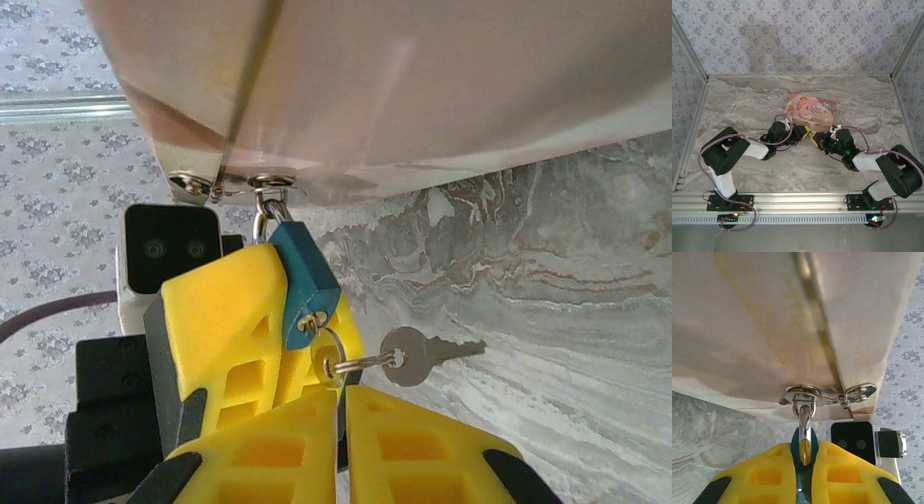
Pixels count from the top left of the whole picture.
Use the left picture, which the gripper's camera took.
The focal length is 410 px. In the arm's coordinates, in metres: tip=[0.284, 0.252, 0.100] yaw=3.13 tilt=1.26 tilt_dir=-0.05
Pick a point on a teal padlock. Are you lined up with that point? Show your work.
Teal padlock: at (304, 275)
Where the gripper would land, going straight down: (622, 335)
Gap right in the image ≈ -0.018 m
Gap up in the image ≈ 0.026 m
Image right, in the arm's axes = (cos(yaw), sin(yaw)) = (cos(3.13), sin(3.13)) = (-1.000, 0.012)
Image up, in the arm's axes = (-sin(yaw), cos(yaw)) = (-0.012, -1.000)
Move = gap right * image right + gap up * image up = -0.018 * (-1.000, 0.012) + 0.026 * (-0.012, -1.000) = (0.018, -0.026) m
Target = tip + move = (0.284, 0.252) + (0.018, -0.026) = (0.302, 0.226) m
Length of the move = sqrt(0.018^2 + (-0.026)^2) = 0.032 m
Lined up (within 0.02 m)? 0.032 >= 0.02, so no
